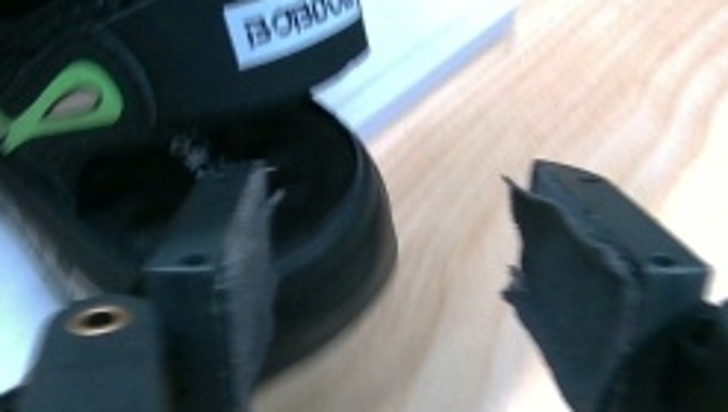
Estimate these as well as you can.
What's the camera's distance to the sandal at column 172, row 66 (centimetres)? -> The sandal at column 172, row 66 sits about 12.0 centimetres away.
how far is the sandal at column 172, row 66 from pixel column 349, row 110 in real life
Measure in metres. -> I get 0.082 metres.
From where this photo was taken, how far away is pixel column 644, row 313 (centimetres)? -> It's about 7.8 centimetres away.
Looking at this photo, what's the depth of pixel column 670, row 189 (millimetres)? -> Its depth is about 212 millimetres.
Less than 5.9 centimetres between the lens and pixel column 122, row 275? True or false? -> False
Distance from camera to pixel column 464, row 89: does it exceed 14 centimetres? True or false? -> True
